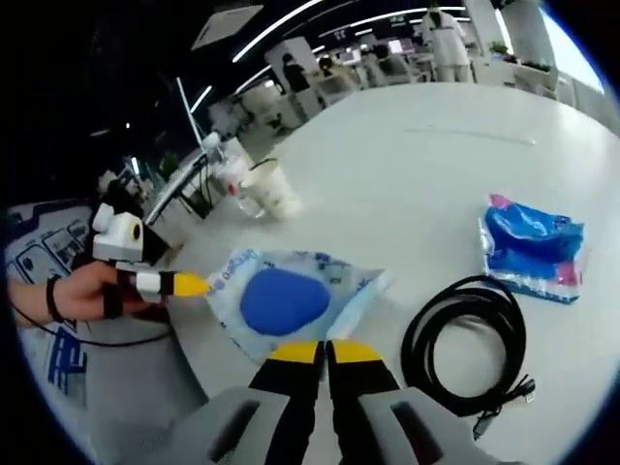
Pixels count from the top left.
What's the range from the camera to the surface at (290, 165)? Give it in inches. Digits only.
18.9
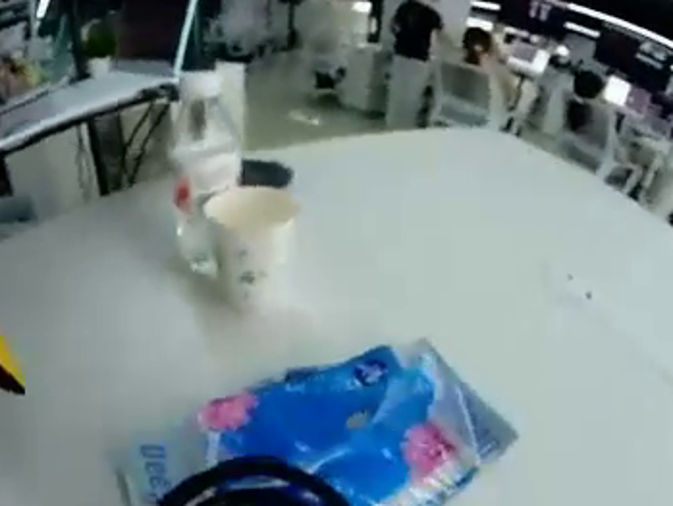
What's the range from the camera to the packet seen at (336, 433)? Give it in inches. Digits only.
7.9
